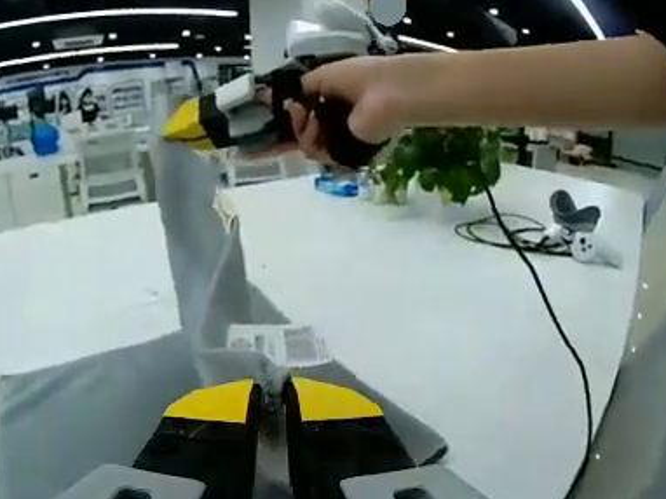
Query: How far would I have to move to get from pixel (68, 171) to pixel (433, 367) in a straight line? I need it in feet. Roughly is fine.
Result: Estimated: 9 feet.
Query: Report the depth difference of pixel (40, 129) with respect to pixel (447, 327). I need it in feet. Roughly is fine.
Result: The gap is 6 feet.
Query: does pixel (433, 367) exceed 0.6 feet in distance from the camera
True or false?
Result: true
Query: Depth of pixel (21, 210) from the viewer? I need it in feet. Roughly is fine.
Result: Roughly 6 feet from the viewpoint.
Query: Figure out whether pixel (68, 171) or pixel (508, 393) is nearer the camera.
Result: Should be pixel (508, 393).
Query: Please report the distance between the lens and pixel (604, 154). I need it in feet. Roughly is fine.
Result: Approximately 16 feet.
Query: How much is the distance from pixel (508, 393) to pixel (40, 129)? I need it in feet. Roughly is fine.
Result: About 12 feet.
Query: If you stretched a string from pixel (21, 210) straight to pixel (604, 154), how long would it be? I need it in feet. Roughly is fine.
Result: Somewhere around 24 feet.
